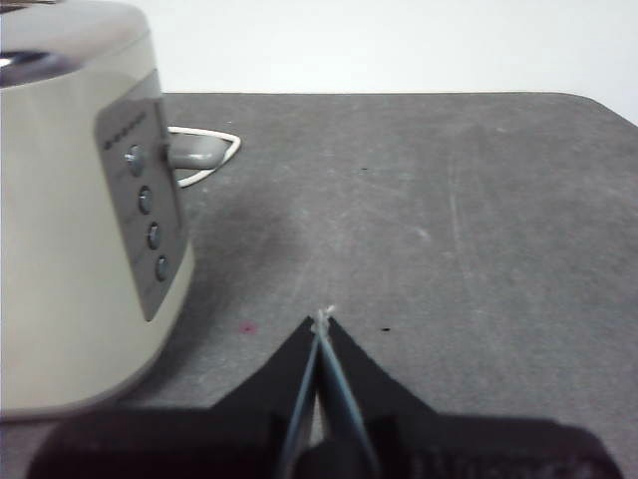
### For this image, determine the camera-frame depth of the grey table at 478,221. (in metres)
0.397 m.

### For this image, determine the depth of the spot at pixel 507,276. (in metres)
0.333 m.

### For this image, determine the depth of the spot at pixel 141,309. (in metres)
0.221 m.

